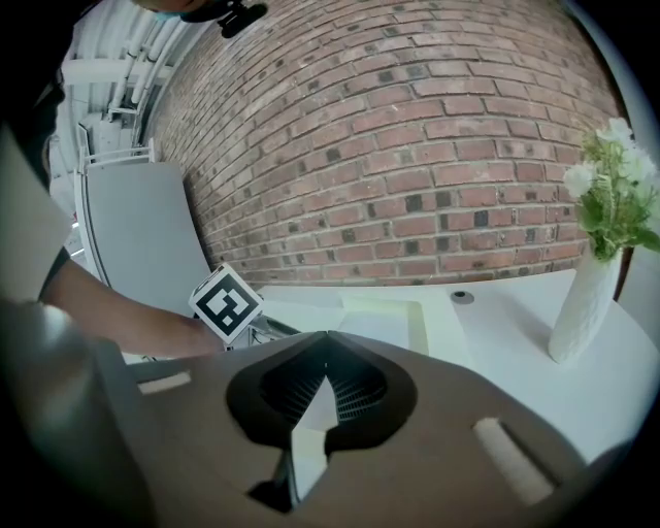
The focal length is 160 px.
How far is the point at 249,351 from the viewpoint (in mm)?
68

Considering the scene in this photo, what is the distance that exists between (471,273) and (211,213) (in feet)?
3.548

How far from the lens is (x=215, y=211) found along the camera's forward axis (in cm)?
64.6

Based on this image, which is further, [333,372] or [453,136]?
[453,136]

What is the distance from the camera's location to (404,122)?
0.286 m

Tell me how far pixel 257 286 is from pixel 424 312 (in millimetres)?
706

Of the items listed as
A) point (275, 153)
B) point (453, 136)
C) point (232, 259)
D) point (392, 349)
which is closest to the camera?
point (392, 349)

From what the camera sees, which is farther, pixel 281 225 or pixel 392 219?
pixel 281 225

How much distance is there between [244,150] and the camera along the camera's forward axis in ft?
1.525

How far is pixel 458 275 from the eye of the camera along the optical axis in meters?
0.372

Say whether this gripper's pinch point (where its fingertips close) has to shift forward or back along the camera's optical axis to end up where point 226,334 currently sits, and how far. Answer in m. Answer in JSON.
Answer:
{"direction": "forward", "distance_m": 0.035}

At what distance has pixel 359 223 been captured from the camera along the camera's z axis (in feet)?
1.409

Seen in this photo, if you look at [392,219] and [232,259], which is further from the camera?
[232,259]

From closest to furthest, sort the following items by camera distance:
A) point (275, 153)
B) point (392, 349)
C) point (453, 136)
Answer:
point (392, 349), point (453, 136), point (275, 153)

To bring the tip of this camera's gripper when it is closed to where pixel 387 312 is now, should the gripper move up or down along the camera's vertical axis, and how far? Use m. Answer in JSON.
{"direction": "down", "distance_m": 0.071}

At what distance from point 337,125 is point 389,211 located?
0.900ft

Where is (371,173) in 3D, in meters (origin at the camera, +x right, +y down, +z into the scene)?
(0.107, -0.220, 0.367)

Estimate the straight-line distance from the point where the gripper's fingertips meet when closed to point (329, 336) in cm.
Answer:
1.1

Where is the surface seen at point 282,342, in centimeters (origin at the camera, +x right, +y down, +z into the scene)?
(-2.9, 5.0, 8.4)

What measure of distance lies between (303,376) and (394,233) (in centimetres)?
40.1

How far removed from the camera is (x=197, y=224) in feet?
2.468

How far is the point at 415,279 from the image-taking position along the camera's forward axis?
42.7 cm

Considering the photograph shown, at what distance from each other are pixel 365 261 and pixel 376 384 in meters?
0.420

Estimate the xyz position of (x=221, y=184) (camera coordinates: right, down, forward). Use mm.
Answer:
(-482, -330, 567)

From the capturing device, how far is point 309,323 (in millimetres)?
378

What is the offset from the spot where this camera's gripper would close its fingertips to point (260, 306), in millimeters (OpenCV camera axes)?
(-74, 3, 61)

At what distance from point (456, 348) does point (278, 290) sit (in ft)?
1.917
